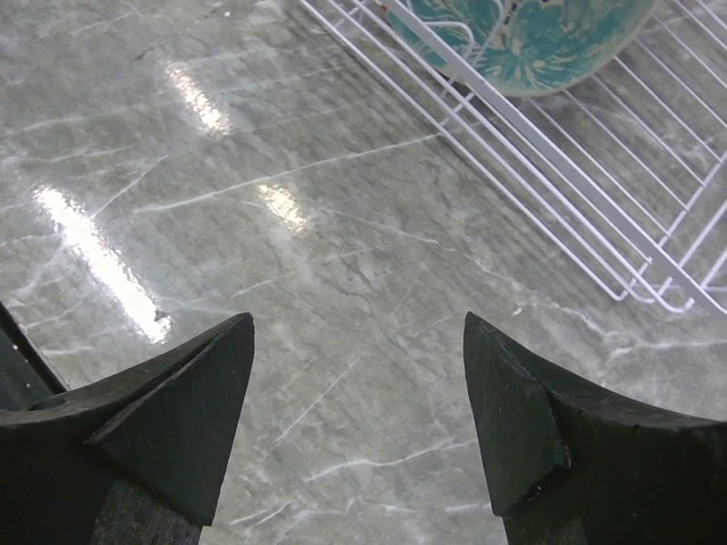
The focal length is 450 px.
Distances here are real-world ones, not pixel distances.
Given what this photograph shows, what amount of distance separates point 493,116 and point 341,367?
0.239m

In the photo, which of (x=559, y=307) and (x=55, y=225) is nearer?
(x=55, y=225)

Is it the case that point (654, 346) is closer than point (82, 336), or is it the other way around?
point (82, 336)

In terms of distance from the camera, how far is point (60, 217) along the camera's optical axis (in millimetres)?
313

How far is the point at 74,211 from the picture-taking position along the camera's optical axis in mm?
314

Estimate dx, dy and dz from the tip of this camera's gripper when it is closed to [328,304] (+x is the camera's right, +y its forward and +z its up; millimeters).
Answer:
(-27, 181, -7)

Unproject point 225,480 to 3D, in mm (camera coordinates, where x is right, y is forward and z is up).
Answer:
(-100, 302, -144)

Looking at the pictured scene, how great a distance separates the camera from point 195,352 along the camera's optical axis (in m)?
0.106

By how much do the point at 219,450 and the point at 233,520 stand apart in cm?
22.5

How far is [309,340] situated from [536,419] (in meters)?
0.257

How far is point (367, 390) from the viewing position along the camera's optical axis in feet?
1.065

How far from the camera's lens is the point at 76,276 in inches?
12.14

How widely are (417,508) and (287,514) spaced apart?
91mm

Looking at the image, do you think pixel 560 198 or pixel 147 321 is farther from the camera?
pixel 560 198

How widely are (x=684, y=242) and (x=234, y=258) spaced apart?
373mm

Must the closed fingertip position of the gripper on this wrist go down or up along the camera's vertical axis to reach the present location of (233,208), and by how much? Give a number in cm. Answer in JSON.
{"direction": "up", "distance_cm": 6.4}

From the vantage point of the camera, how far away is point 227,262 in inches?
12.76

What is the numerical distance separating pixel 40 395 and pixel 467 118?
1.222 feet

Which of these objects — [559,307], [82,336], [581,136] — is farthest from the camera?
[581,136]

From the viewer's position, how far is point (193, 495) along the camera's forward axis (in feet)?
0.330

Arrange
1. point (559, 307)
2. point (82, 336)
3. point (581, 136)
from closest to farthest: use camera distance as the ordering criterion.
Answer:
point (82, 336) < point (559, 307) < point (581, 136)

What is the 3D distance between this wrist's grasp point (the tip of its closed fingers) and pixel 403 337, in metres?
0.190

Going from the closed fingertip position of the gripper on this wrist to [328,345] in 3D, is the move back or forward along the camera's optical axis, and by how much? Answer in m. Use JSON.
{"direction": "forward", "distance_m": 0.176}

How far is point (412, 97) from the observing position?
364 mm

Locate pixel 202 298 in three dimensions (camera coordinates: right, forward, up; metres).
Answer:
(-0.121, 0.318, -0.020)

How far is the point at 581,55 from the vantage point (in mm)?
275

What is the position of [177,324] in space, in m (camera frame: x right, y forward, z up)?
(-0.137, 0.313, -0.038)
